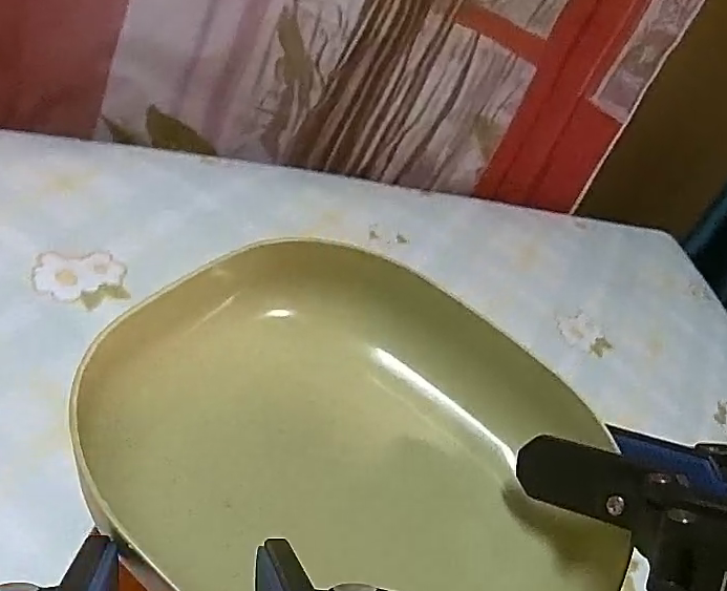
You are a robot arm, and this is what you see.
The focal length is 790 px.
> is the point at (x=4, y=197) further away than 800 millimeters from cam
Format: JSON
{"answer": false}
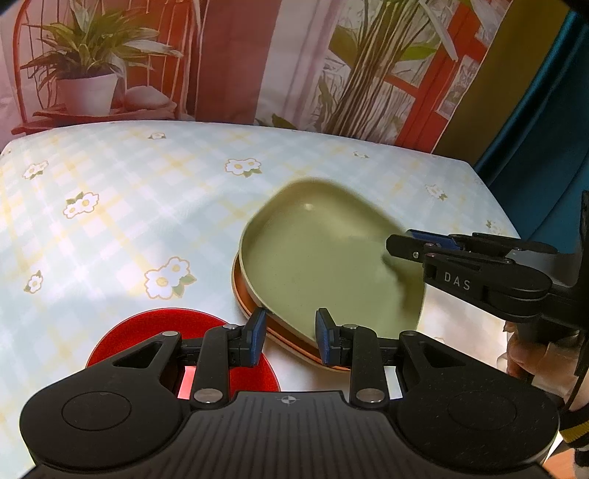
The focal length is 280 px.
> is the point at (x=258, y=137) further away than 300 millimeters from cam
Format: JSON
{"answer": true}
